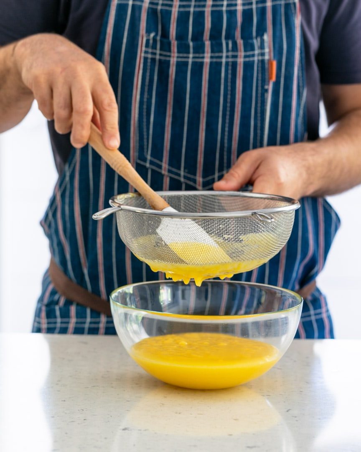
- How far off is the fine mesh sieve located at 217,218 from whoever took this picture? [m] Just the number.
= 1.005
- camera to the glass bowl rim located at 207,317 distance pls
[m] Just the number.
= 0.980
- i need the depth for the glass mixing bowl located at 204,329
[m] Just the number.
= 0.977
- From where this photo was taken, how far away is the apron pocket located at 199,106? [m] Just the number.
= 1.267
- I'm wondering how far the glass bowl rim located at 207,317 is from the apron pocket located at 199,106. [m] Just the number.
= 0.383
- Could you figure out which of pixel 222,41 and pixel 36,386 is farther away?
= pixel 222,41
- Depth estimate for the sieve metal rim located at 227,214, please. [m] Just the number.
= 0.987
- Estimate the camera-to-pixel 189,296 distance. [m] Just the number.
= 1.108
